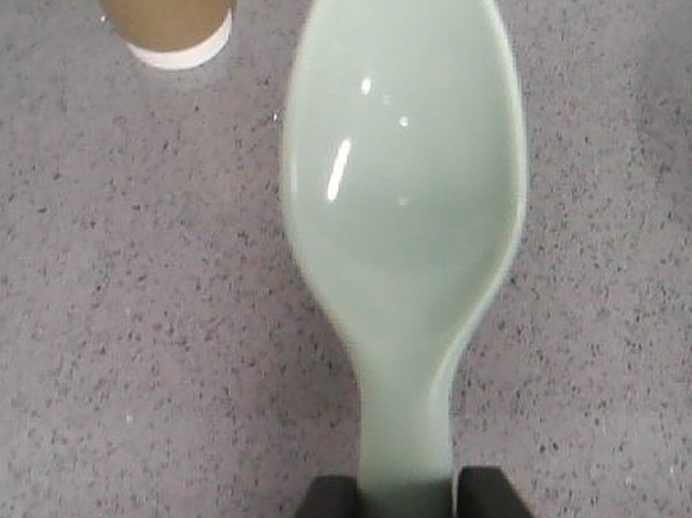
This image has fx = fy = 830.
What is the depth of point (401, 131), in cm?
15.5
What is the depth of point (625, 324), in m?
0.398
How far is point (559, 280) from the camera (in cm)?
40.5
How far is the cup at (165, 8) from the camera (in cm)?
40.9
